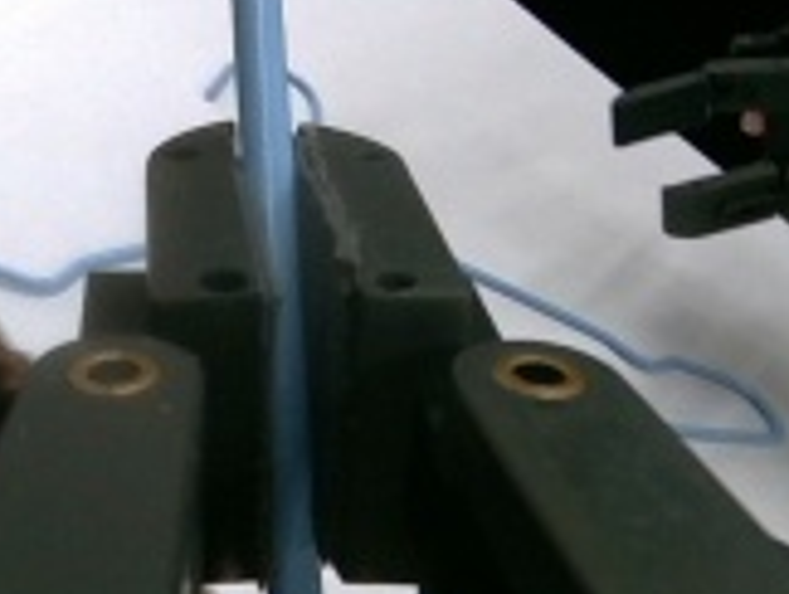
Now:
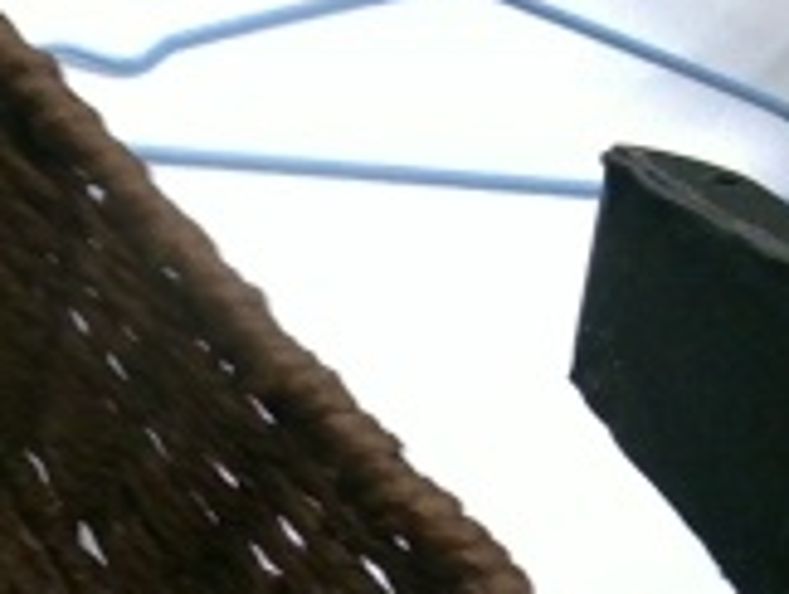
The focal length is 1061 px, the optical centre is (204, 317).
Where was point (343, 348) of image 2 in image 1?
hidden
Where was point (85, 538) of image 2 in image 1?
out of view
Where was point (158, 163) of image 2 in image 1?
hidden
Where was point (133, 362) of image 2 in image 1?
out of view
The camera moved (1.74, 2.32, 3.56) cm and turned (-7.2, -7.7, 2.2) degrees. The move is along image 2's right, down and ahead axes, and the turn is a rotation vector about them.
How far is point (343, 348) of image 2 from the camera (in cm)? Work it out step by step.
In image 1: hidden, so can't triangulate
Depth by eye ≈ 29.5 cm
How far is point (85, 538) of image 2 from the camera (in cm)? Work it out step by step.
In image 1: out of view, so can't triangulate
Depth by eye ≈ 23.3 cm
